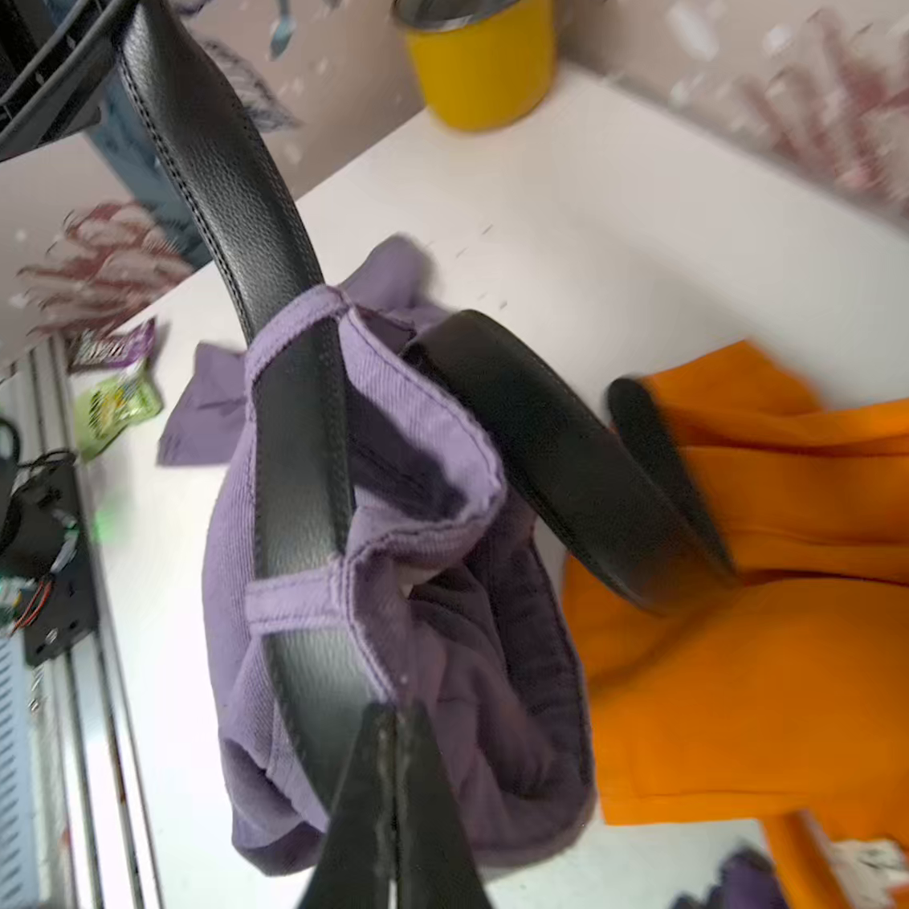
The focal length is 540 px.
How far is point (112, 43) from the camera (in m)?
0.170
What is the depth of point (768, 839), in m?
0.261
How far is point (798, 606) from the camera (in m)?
0.286
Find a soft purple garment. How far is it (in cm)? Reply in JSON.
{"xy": [201, 432], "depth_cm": 54.6}
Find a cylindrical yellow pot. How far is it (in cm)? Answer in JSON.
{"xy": [474, 3], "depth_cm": 54.2}
